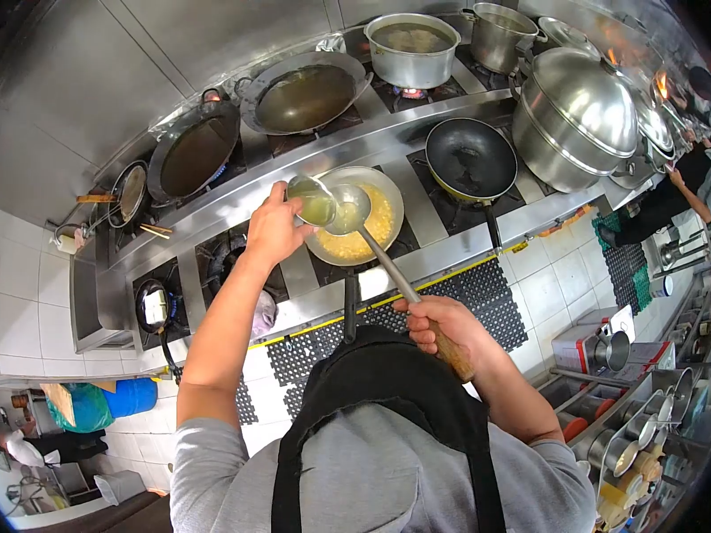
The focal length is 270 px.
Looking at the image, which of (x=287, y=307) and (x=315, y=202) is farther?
(x=287, y=307)

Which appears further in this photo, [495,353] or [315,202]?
[315,202]

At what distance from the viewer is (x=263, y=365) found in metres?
1.544

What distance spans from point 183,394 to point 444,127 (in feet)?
3.069

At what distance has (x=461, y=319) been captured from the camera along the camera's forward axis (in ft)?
1.197

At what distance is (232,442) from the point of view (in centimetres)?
25.7

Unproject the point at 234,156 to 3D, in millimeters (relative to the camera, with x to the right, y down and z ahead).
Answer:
(-398, -368, 793)

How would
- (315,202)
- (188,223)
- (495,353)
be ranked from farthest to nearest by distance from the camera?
1. (188,223)
2. (315,202)
3. (495,353)

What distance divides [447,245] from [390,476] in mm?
706

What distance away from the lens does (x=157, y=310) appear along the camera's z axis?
0.802 metres

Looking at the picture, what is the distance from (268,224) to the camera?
0.436m

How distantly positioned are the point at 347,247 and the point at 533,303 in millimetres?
1382

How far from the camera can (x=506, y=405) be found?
1.122 ft

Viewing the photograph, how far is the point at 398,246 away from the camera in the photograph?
769 millimetres

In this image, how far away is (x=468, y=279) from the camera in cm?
152.1

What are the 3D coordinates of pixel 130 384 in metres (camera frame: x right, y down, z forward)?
(-1.584, 0.857, 1.315)

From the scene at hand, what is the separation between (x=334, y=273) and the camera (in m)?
0.769

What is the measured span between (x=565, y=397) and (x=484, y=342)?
1513 mm

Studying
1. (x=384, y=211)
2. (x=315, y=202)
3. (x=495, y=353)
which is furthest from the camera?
(x=384, y=211)

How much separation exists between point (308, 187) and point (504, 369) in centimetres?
52.0

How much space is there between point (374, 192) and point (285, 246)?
0.402m

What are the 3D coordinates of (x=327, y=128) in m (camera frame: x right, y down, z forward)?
(-0.082, -0.432, 0.777)

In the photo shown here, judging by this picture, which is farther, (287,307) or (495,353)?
(287,307)
